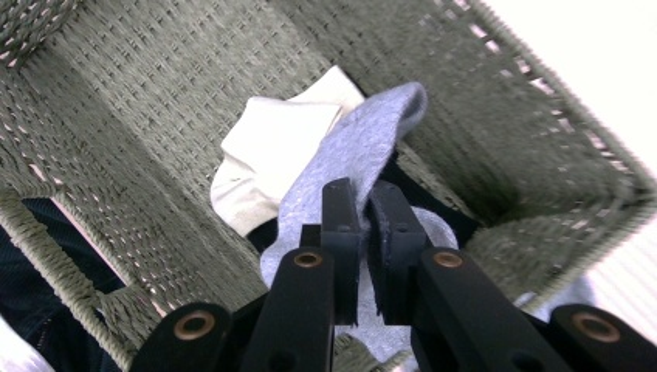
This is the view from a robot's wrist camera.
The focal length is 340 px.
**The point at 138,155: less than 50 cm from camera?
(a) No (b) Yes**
(b) Yes

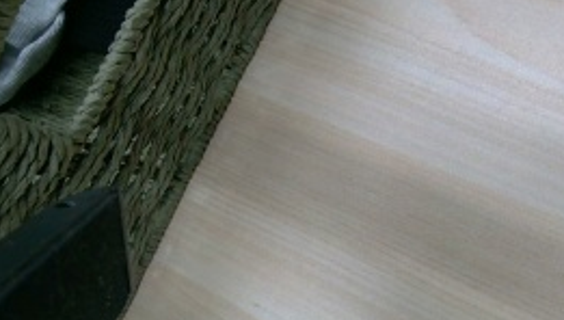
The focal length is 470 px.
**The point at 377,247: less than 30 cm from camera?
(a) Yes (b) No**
(a) Yes

